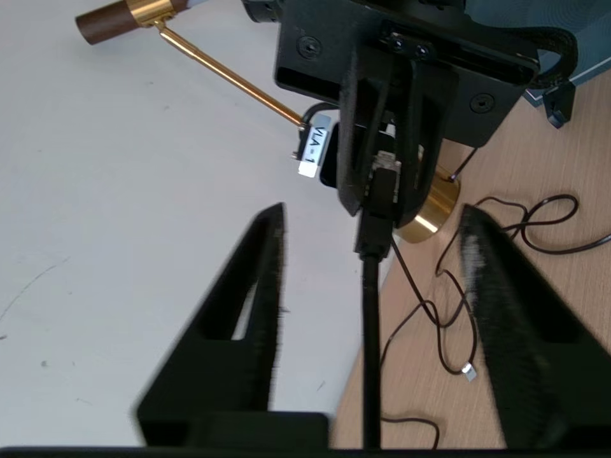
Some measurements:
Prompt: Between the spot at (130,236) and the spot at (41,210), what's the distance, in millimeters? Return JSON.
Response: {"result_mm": 97}

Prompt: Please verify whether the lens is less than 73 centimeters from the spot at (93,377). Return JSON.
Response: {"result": true}

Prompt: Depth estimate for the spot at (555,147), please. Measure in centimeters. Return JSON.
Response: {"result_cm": 43}

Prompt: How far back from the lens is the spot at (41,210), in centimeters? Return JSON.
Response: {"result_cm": 49}

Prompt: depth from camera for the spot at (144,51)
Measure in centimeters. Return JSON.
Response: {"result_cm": 55}

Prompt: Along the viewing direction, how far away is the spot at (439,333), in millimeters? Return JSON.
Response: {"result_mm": 435}

